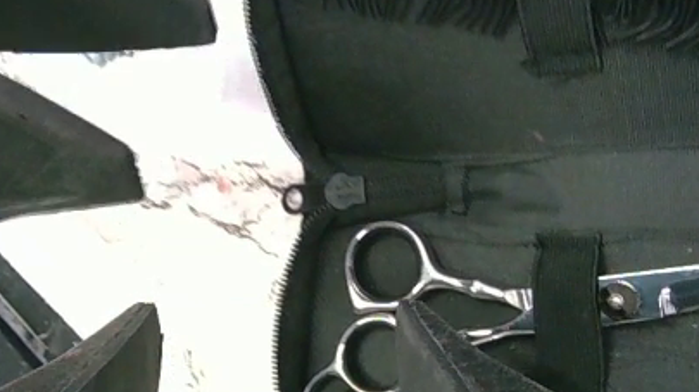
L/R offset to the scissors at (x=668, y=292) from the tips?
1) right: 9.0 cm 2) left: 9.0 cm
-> 1)
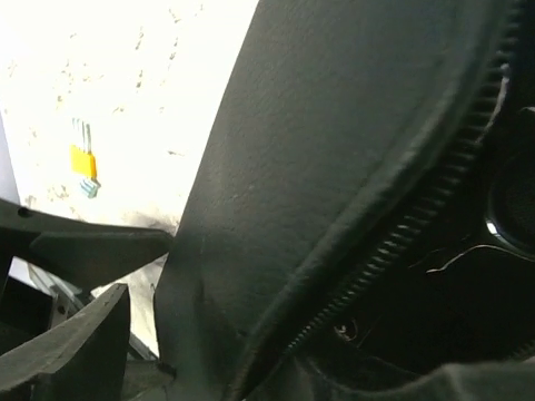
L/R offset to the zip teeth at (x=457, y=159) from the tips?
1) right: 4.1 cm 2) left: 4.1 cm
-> 1)
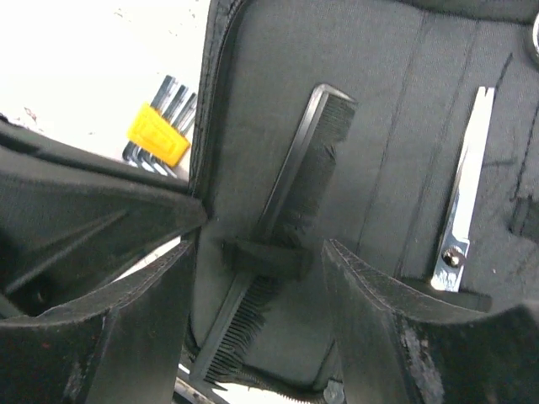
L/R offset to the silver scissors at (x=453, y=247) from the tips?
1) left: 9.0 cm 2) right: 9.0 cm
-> 2)
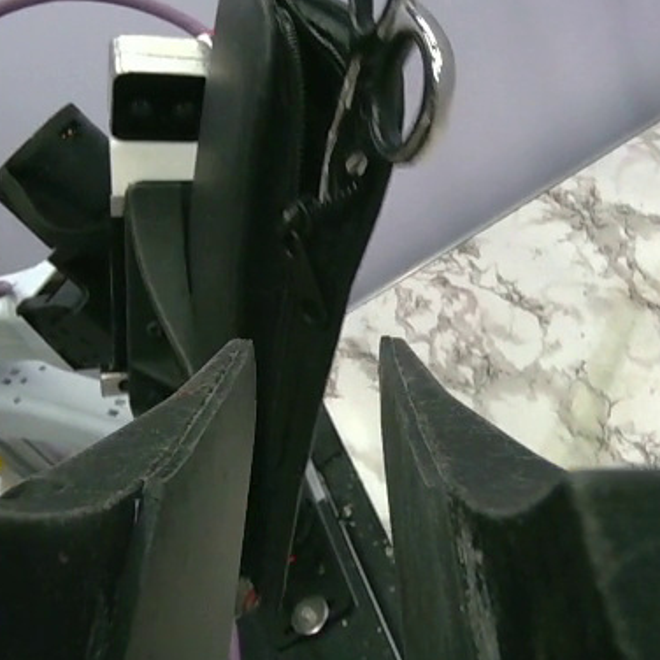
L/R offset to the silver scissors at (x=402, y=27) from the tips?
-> Right: 1.7 cm.
